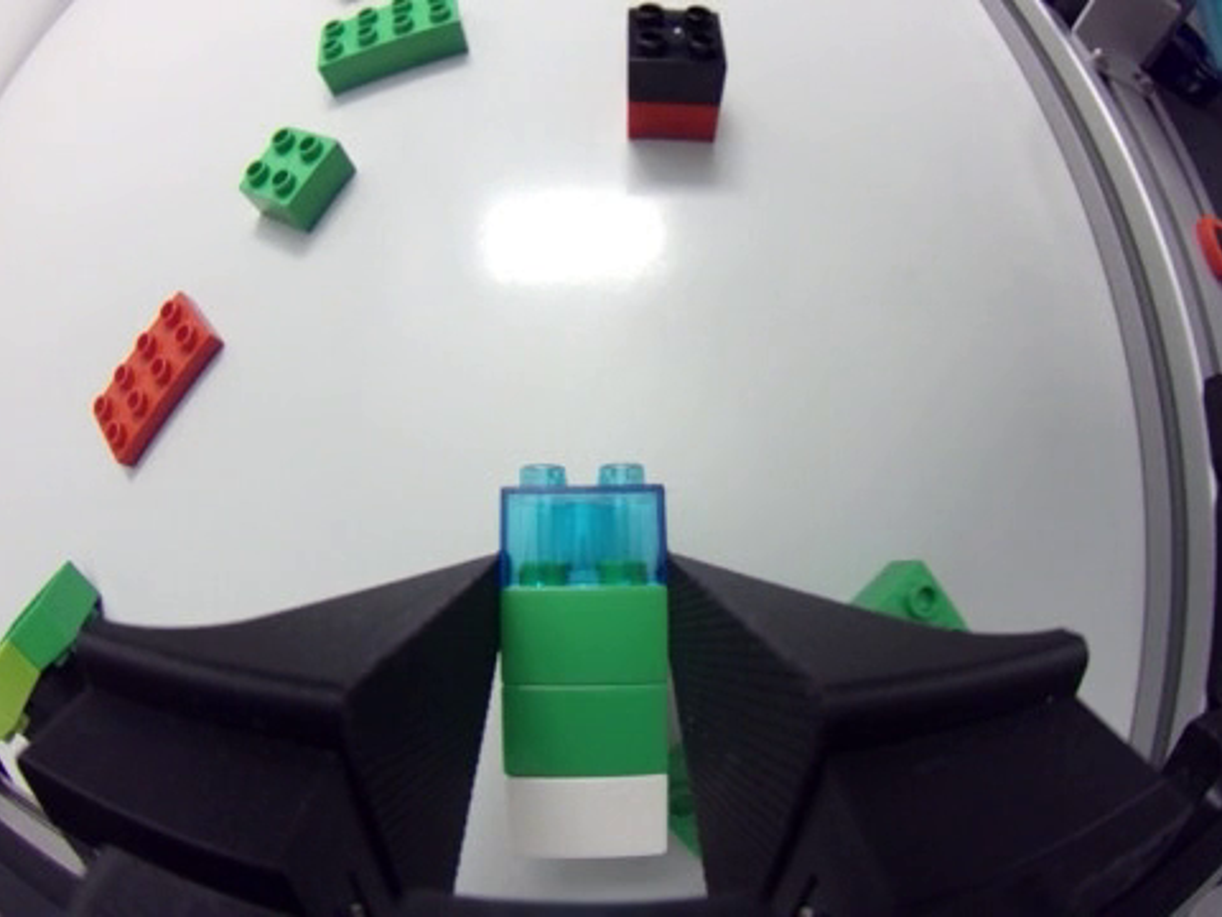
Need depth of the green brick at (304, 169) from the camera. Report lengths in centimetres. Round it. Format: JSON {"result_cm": 18}
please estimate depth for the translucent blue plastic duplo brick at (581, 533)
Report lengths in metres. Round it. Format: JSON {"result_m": 0.11}
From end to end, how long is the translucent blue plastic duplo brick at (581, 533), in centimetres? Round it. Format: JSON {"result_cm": 3}
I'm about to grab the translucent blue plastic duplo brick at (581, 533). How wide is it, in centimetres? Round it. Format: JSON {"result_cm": 2}
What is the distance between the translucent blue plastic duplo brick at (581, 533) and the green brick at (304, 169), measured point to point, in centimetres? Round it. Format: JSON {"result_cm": 16}
